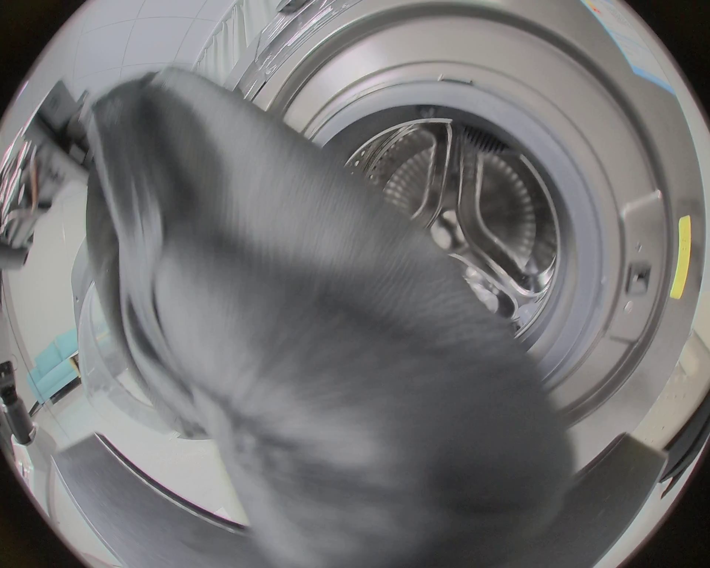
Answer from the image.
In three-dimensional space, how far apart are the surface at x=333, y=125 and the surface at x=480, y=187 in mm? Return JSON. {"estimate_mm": 318}
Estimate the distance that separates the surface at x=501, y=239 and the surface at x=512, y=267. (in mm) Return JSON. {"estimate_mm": 65}
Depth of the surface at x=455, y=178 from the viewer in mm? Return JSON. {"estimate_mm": 326}
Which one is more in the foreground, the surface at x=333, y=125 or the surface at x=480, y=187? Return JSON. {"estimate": "surface at x=333, y=125"}
